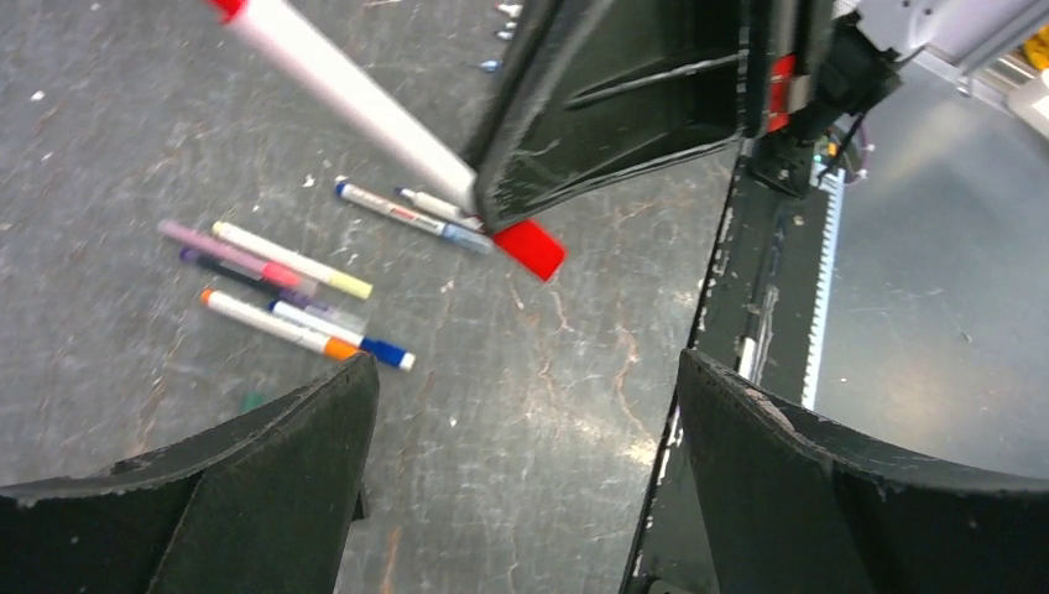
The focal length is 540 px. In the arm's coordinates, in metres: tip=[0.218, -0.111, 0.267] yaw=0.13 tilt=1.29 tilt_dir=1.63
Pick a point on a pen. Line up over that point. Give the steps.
Pen: pixel (355, 194)
Where the gripper would land: (446, 463)
Error right in the image ≈ -0.086 m
Error up in the image ≈ 0.207 m
Image right, in the arm's axes = (cos(yaw), sin(yaw)) = (cos(0.13), sin(0.13)) = (0.992, 0.130)
Image up, in the arm's axes = (-sin(yaw), cos(yaw)) = (-0.130, 0.992)
Move = error right × image right + error up × image up = -0.086 × (0.992, 0.130) + 0.207 × (-0.130, 0.992) = (-0.112, 0.194) m
Goal = tip + move = (0.218, -0.111) + (-0.112, 0.194) = (0.106, 0.083) m
Length of the move = √((-0.112)² + 0.194²) = 0.224 m
Lined up already (within 0.02 m)? 0.224 ≥ 0.02, so no
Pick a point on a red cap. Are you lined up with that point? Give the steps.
Red cap: pixel (526, 241)
Where the gripper would land: (446, 463)
Error right in the image ≈ -0.002 m
Error up in the image ≈ 0.033 m
Image right, in the arm's axes = (cos(yaw), sin(yaw)) = (cos(0.13), sin(0.13)) = (0.992, 0.130)
Image up, in the arm's axes = (-sin(yaw), cos(yaw)) = (-0.130, 0.992)
Move = error right × image right + error up × image up = -0.002 × (0.992, 0.130) + 0.033 × (-0.130, 0.992) = (-0.006, 0.032) m
Goal = tip + move = (0.218, -0.111) + (-0.006, 0.032) = (0.212, -0.079) m
Length of the move = √((-0.006)² + 0.032²) = 0.033 m
Lined up (within 0.02 m)? 0.033 ≥ 0.02, so no
